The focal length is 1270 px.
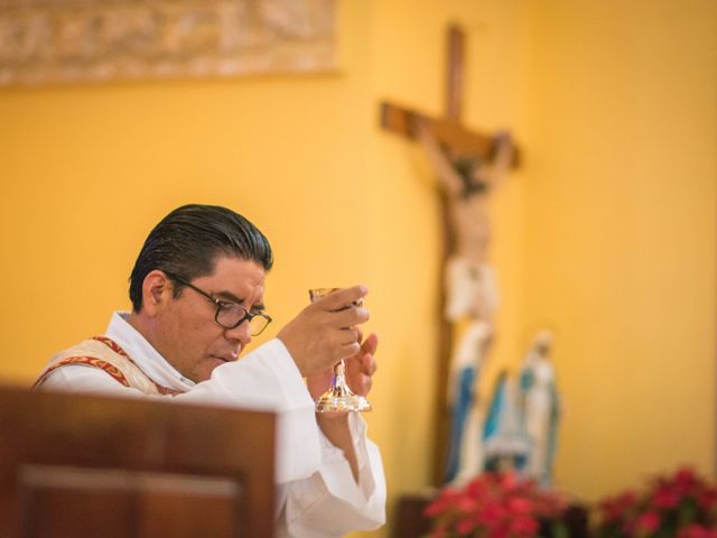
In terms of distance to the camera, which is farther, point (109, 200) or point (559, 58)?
point (559, 58)

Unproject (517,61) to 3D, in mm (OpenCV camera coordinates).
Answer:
(1038, -1361, 8336)

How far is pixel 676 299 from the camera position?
7.91m

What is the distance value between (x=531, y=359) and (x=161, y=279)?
18.1 feet

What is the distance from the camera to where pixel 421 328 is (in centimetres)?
725

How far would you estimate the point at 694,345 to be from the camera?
7.85m

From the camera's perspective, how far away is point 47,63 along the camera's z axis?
21.4 feet

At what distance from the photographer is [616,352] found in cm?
805

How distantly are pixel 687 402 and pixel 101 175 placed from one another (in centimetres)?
420

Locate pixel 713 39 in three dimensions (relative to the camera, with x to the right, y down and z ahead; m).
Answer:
(2.21, -1.42, 7.92)

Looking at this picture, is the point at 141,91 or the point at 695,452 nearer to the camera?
the point at 141,91

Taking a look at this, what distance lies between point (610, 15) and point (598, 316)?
1939 millimetres

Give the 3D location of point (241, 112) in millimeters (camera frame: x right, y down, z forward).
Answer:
(-598, -798, 6504)

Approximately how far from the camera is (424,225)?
7.30m

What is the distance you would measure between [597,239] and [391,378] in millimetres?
1994

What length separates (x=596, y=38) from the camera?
824 cm

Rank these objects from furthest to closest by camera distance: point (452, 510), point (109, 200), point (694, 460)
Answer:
point (694, 460)
point (452, 510)
point (109, 200)

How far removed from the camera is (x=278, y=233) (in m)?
3.86

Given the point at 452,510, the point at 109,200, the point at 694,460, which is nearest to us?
the point at 109,200

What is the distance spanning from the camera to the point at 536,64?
27.8 ft

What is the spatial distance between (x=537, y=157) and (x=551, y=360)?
52.8 inches

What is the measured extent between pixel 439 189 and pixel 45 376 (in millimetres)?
5558

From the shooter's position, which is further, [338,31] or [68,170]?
[338,31]
